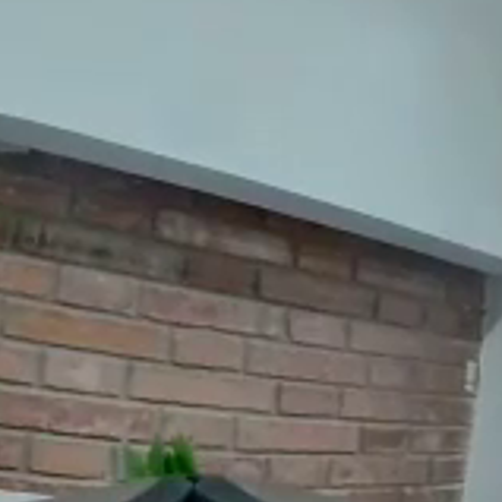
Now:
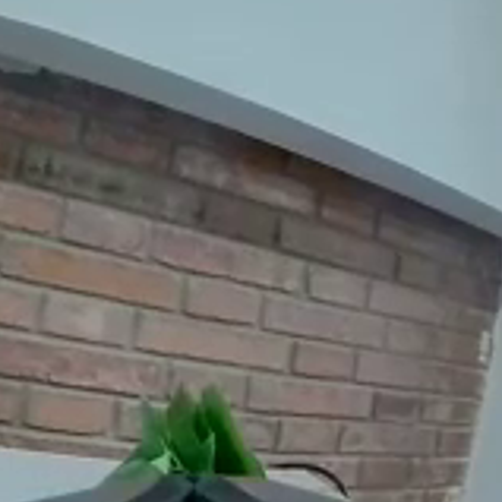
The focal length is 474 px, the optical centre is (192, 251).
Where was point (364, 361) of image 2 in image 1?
[349, 398]
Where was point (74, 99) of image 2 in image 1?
[63, 174]
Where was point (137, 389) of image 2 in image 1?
[132, 435]
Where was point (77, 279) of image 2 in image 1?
[73, 336]
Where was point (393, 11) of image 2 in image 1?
[352, 70]
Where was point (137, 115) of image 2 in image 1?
[121, 185]
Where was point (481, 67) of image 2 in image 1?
[443, 113]
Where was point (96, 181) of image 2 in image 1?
[86, 247]
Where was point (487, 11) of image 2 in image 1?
[448, 57]
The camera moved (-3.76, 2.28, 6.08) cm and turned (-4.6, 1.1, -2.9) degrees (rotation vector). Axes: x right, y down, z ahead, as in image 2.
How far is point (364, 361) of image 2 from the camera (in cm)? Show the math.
Match in image 1: (349, 398)
Lens distortion: too large to triangulate
Depth ≈ 73.6 cm
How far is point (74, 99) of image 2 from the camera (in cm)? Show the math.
Match in image 1: (63, 174)
Lens distortion: too large to triangulate
Depth ≈ 58.2 cm
